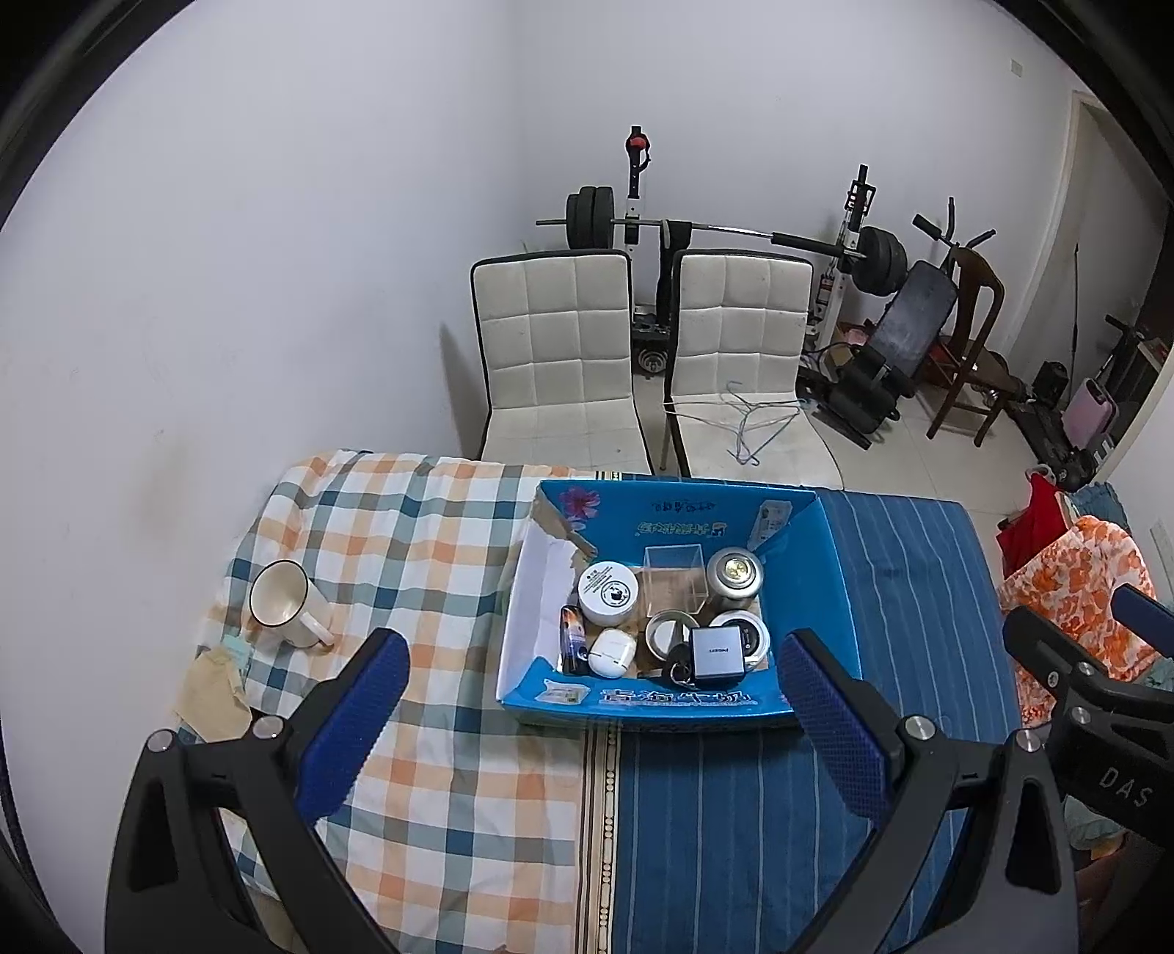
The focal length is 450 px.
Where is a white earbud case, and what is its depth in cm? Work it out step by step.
Location: (611, 652)
Edges: (600, 677), (623, 631)
Span in the image = √((623 - 600)² + (677 - 631)²) = 51 px
True span ≈ 5.7 cm
Distance from the camera = focal length × true span / span in the image = 450 × 5.7 / 51 = 50.3 cm
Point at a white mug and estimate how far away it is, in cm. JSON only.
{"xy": [283, 602], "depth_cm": 47.7}
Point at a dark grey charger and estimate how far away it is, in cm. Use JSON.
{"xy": [717, 652], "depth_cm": 43.0}
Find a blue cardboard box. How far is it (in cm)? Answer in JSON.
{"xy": [808, 529], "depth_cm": 48.7}
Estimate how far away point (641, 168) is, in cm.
147.6
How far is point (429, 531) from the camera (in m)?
0.603
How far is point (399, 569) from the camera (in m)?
0.564
